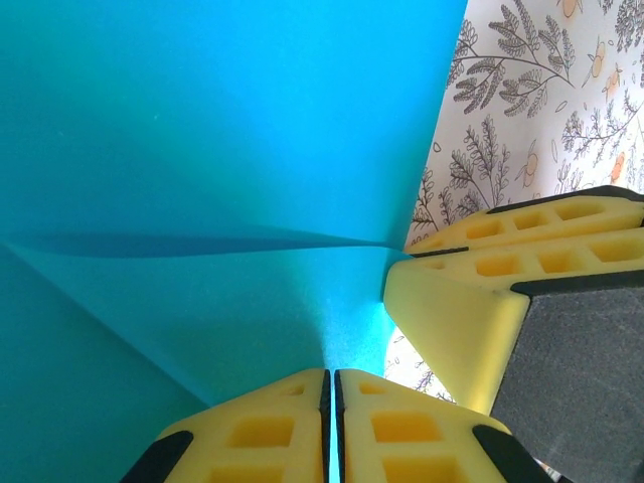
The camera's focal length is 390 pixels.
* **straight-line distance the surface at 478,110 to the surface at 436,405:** 9cm
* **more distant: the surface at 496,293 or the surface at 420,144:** The surface at 420,144
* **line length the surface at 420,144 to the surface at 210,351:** 7cm
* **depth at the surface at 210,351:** 8cm
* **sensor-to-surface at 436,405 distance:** 7cm
